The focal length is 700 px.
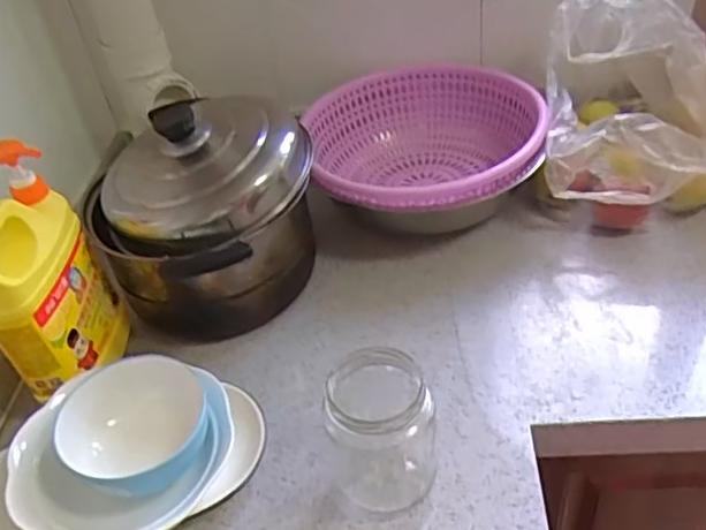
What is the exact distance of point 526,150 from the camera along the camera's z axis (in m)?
0.796

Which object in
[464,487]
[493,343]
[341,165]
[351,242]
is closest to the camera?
[464,487]

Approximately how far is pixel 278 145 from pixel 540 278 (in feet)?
1.090

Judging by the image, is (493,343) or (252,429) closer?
(252,429)

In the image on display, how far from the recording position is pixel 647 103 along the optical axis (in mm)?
972

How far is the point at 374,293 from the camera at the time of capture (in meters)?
0.802

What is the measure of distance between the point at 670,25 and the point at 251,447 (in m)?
0.685

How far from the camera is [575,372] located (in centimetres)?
68.5

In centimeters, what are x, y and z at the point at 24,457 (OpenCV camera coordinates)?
(-26.9, 15.8, 57.3)

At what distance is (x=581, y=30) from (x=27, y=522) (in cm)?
80.8

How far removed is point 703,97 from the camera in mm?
823

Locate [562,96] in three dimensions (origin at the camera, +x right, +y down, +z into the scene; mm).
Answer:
(258, -208, 861)

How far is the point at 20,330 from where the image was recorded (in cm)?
62.4

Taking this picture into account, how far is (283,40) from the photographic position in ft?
3.730

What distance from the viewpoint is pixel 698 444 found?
65.2 cm

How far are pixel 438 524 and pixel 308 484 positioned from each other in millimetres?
122

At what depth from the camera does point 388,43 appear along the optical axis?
108.6 cm

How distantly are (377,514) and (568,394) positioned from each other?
0.219 m

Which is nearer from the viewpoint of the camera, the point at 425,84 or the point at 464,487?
the point at 464,487

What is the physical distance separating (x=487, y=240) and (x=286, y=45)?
51.9cm

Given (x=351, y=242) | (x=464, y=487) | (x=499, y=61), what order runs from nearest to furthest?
(x=464, y=487) → (x=351, y=242) → (x=499, y=61)

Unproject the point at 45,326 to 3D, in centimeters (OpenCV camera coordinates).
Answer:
(-28.1, 5.6, 63.9)

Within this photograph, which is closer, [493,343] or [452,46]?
[493,343]
